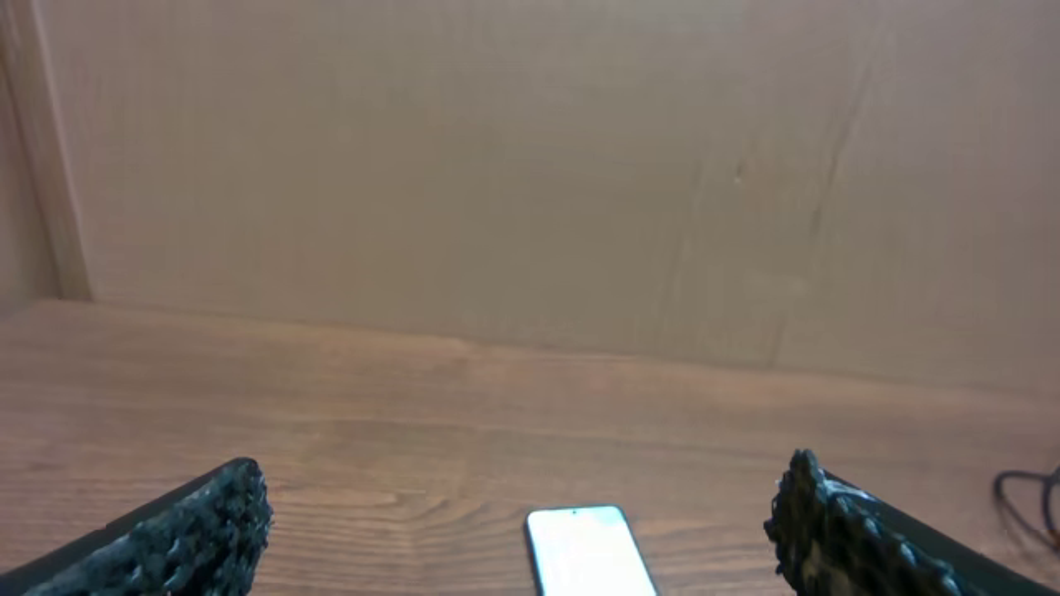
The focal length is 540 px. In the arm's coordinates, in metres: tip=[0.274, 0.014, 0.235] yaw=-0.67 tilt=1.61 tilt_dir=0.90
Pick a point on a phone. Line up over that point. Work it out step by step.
Phone: pixel (583, 545)
Going straight down, the gripper lands: below the image
Offset right in the image ≈ 0.067 m
Offset up in the image ≈ 0.201 m
Image right, in the arm's axes = (cos(yaw), sin(yaw)) = (cos(-0.67), sin(-0.67)) = (0.784, -0.621)
Image up, in the arm's axes = (-sin(yaw), cos(yaw)) = (0.621, 0.784)
Move = offset right × image right + offset up × image up = 0.067 × (0.784, -0.621) + 0.201 × (0.621, 0.784) = (0.177, 0.116) m
Goal = tip + move = (0.274, 0.014) + (0.177, 0.116) = (0.451, 0.130) m
Distance to move = √(0.177² + 0.116²) = 0.212 m
Lined up before the move (within 0.02 m)? 0.212 ≥ 0.02, so no
